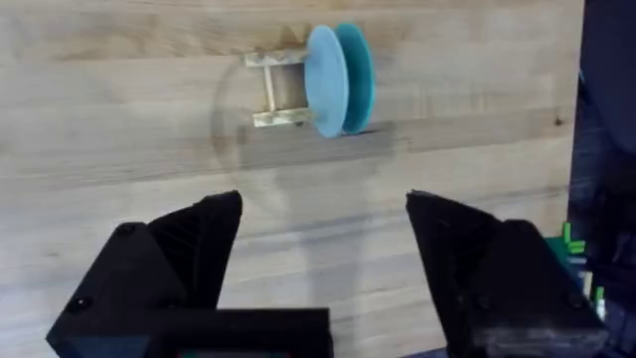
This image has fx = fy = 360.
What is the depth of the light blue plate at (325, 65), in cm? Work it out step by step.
Real size ≈ 11.0 cm
Edge pixels: (322, 25), (330, 136)
Size in pixels = sqrt((330 - 322)^2 + (136 - 25)^2) = 111 px
Depth = focal length * real size / size in pixels = 360 * 11.0 / 111 = 35.7 cm
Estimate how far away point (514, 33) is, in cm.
49.4
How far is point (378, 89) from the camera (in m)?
0.465
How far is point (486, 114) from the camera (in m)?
0.508
